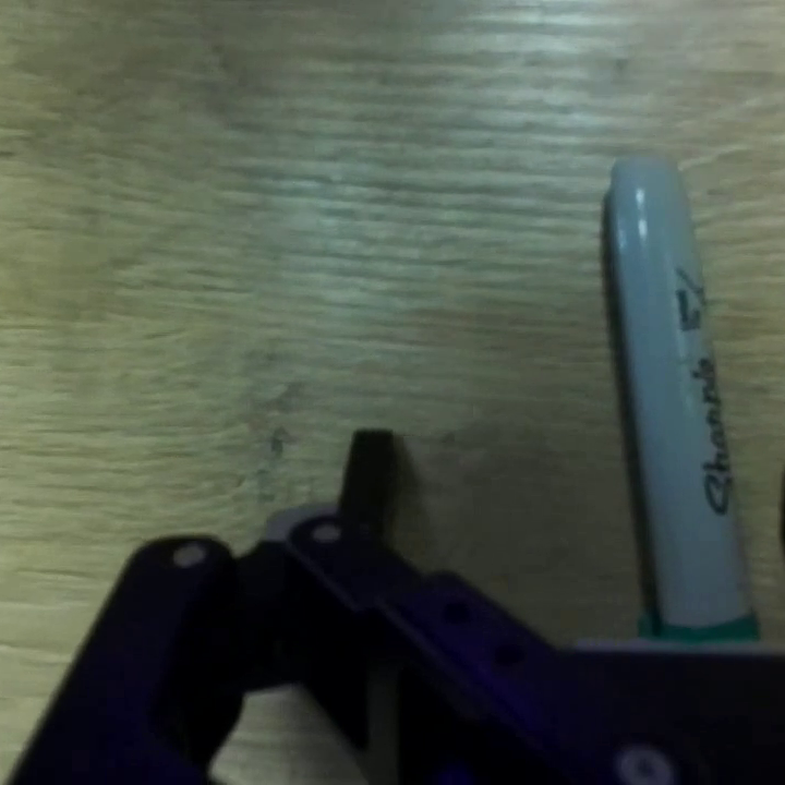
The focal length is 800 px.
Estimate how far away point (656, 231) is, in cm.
14.7
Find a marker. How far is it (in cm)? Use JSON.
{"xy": [699, 608], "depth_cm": 14.1}
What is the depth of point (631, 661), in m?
0.096
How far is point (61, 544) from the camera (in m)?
0.169
